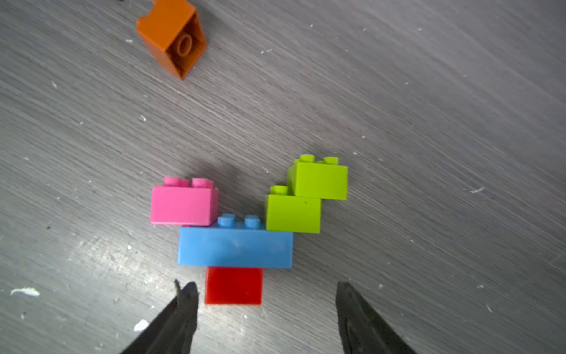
**To center the gripper on the lego at 230,244, go left or right?**
left

**How far forward of the tool tip is the lego at 230,244, along the tool axis (meters)? A rough figure will do. Digits only.**
0.02

